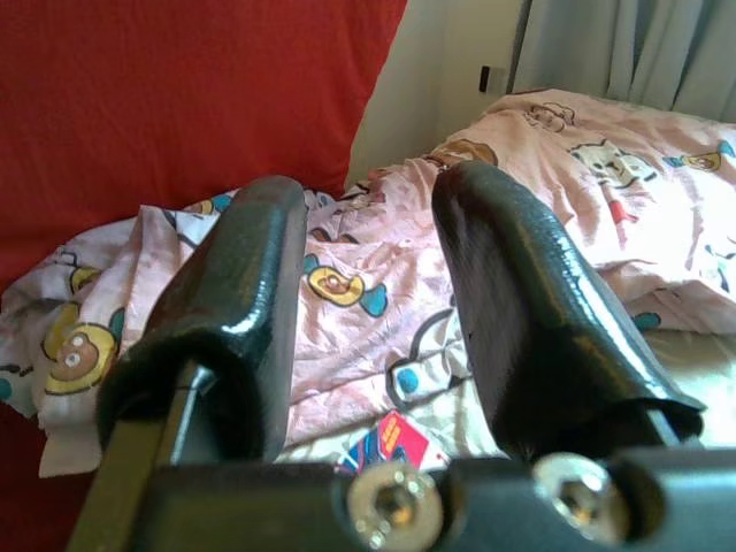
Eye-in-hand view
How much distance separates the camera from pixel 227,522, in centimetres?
5.1

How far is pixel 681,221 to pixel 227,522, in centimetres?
95.3

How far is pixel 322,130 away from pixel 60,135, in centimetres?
41.2

